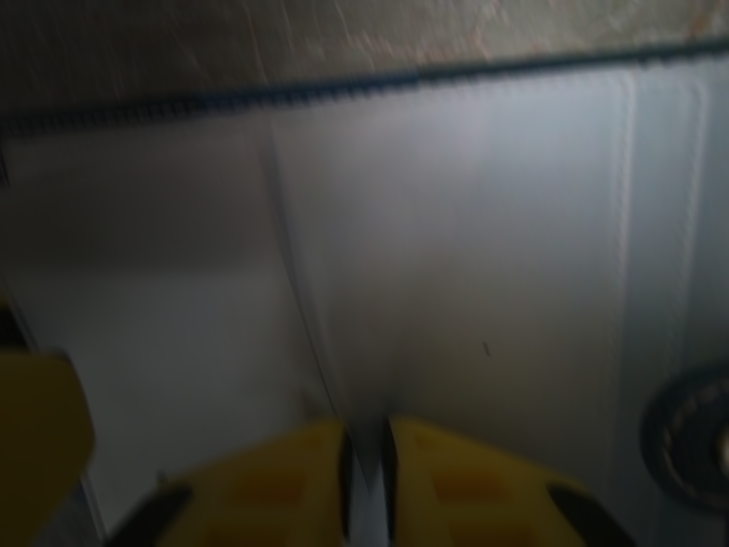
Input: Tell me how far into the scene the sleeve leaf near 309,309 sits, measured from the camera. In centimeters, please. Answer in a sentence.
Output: The sleeve leaf near 309,309 sits 9 cm from the camera.
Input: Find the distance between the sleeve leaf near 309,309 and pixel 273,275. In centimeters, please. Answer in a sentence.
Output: Going straight from the sleeve leaf near 309,309 to pixel 273,275 covers 1 cm.
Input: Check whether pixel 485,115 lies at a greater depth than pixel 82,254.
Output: nope
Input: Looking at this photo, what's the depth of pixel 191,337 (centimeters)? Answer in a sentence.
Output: Pixel 191,337 is at a depth of 9 cm.
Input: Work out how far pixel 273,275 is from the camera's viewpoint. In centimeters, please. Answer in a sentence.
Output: In this image, the depth of pixel 273,275 is roughly 9 cm.
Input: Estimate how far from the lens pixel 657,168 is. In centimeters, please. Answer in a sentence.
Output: In this image, the depth of pixel 657,168 is roughly 7 cm.
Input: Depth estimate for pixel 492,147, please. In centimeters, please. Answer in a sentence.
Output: In this image, the depth of pixel 492,147 is roughly 7 cm.
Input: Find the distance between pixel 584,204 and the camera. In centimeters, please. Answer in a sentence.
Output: The depth of pixel 584,204 is 7 cm.
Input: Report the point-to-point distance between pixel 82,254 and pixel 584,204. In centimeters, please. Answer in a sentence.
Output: A straight line from pixel 82,254 to pixel 584,204 would be 10 cm long.
